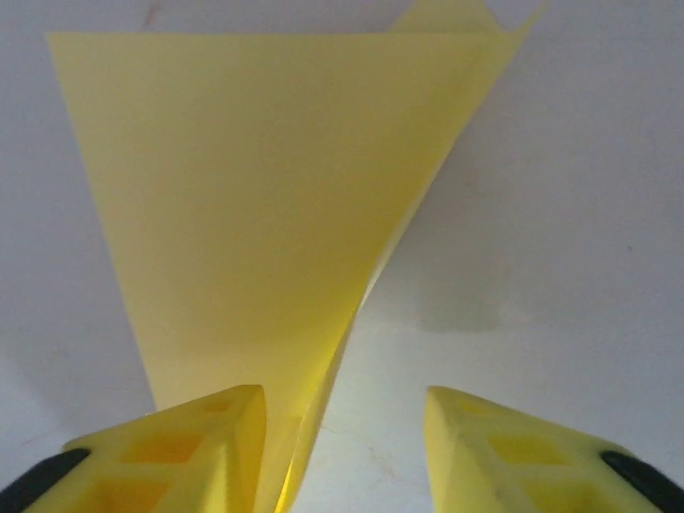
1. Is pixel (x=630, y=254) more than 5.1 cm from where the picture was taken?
yes
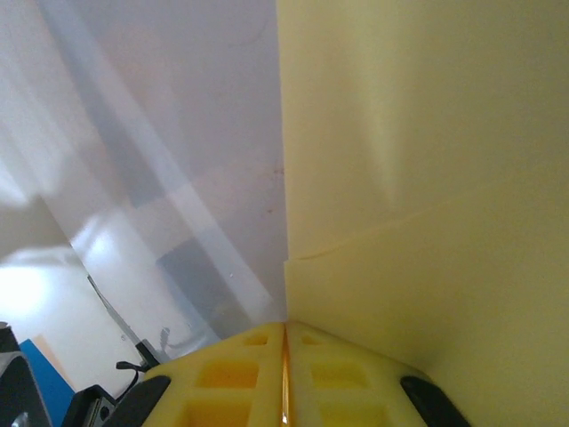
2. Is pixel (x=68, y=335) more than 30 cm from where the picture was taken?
yes
